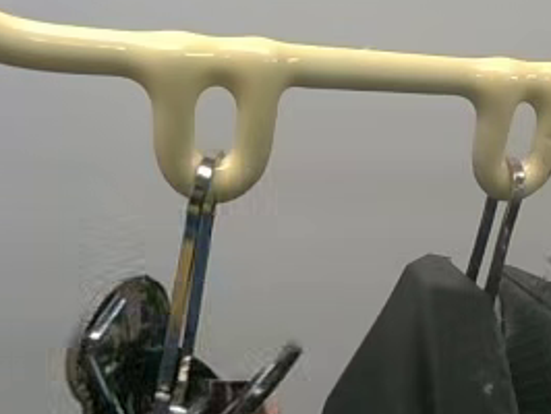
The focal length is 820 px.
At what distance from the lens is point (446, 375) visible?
69 millimetres

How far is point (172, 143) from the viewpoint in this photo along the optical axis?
11.6 centimetres

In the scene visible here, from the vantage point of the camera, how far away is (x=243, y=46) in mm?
115

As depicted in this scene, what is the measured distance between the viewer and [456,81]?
0.119 m

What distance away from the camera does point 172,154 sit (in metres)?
0.118

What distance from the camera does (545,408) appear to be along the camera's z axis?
72mm

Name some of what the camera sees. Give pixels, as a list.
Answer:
- clip [489,230]

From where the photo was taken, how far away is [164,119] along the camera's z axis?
0.372 feet

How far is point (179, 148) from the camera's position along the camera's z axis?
11.7 cm
